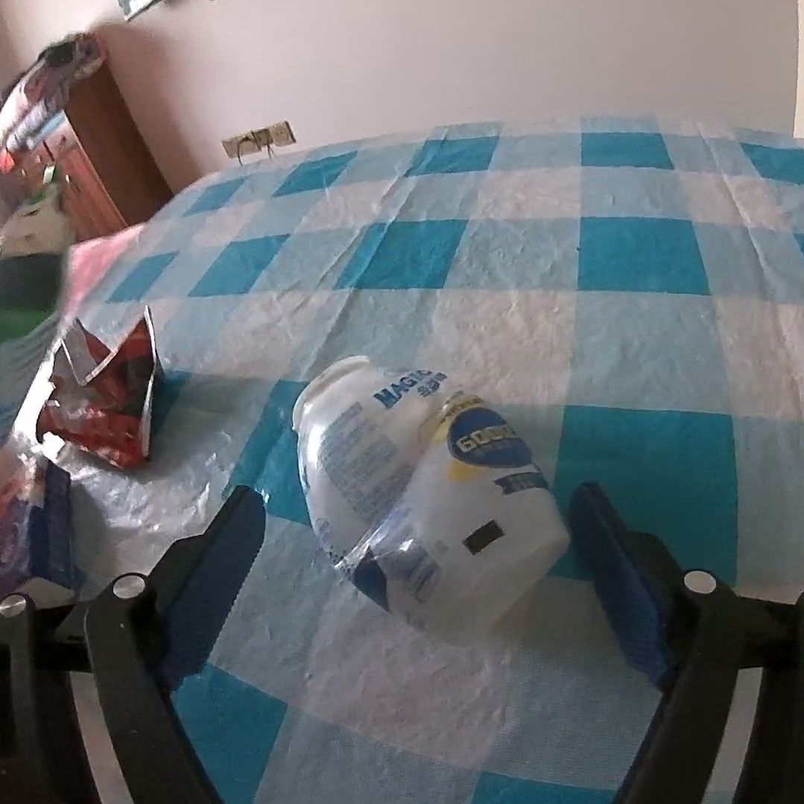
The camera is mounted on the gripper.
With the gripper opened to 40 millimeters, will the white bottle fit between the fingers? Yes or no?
No
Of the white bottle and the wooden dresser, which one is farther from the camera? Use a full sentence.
Measured from the camera, the farther of the wooden dresser and the white bottle is the wooden dresser.
